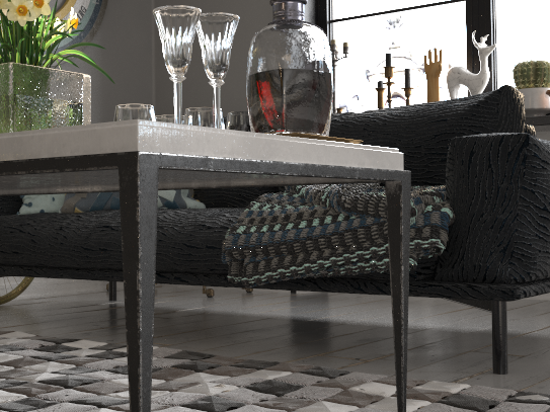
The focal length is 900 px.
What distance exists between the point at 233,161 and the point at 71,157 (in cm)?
23

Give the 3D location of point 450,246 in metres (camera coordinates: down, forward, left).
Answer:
(0.10, 2.30, -0.44)

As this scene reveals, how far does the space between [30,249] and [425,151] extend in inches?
54.3

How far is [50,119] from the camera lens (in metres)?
1.74

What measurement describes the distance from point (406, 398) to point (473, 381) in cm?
34

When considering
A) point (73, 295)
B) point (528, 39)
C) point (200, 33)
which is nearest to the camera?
point (200, 33)

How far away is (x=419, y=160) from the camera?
2853 mm

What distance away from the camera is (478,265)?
7.26ft

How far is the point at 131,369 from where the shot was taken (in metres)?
1.10

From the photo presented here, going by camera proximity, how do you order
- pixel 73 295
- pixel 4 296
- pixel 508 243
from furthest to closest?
1. pixel 73 295
2. pixel 4 296
3. pixel 508 243

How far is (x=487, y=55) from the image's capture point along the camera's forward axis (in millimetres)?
4032

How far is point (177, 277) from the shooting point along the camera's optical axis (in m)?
2.73

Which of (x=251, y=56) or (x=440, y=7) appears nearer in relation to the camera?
(x=251, y=56)

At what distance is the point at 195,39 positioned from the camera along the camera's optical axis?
4.90 metres

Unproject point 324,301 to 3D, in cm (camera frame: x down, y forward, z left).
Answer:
(43, 408, -22)

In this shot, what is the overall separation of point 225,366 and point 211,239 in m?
0.54

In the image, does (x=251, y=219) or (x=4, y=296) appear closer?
(x=251, y=219)

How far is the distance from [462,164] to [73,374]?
1.10 meters

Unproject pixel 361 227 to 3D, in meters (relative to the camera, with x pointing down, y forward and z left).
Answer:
(0.05, 2.30, -0.22)

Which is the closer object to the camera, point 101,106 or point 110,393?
point 110,393

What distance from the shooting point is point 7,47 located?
5.69ft

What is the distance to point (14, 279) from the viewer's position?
14.0 feet

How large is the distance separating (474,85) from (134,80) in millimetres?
1911
